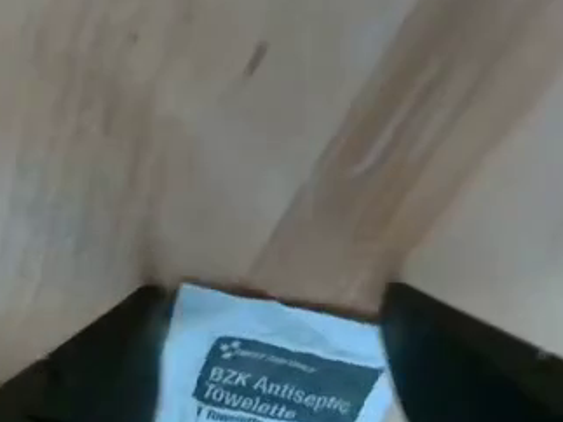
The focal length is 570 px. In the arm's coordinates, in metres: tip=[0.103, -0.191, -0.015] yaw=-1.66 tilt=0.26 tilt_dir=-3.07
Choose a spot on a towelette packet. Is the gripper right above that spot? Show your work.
Towelette packet: at (175, 391)
Going straight down, the gripper lands at: (267, 303)
Offset right in the image ~ -0.019 m
Offset up in the image ~ -0.016 m
Image right, in the arm's axes = (cos(yaw), sin(yaw)) = (cos(-1.66), sin(-1.66)) = (-0.089, -0.996)
Image up, in the arm's axes = (-sin(yaw), cos(yaw)) = (0.996, -0.089)
Move = offset right * image right + offset up * image up = -0.019 * (-0.089, -0.996) + (-0.016) * (0.996, -0.089) = (-0.014, 0.020) m
Goal = tip + move = (0.103, -0.191) + (-0.014, 0.020) = (0.089, -0.171) m
Length of the move = sqrt((-0.014)**2 + 0.020**2) = 0.024 m
Lined up (within 0.02 m)? 0.024 >= 0.02, so no
